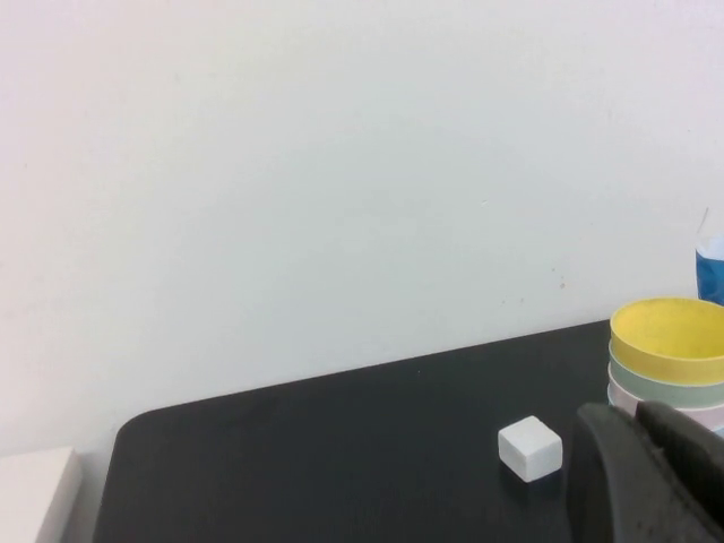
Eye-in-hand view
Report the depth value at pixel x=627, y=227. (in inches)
About 28.8 inches from the camera.
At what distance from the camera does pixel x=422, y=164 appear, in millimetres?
Somewhere near 658 millimetres.
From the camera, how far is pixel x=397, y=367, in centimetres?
Estimated at 72.1 centimetres.
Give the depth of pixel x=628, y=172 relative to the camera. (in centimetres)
Its depth is about 70.7 centimetres.
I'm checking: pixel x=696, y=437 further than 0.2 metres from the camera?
nope
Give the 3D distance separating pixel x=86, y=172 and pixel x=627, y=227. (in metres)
Close to 0.536 metres.
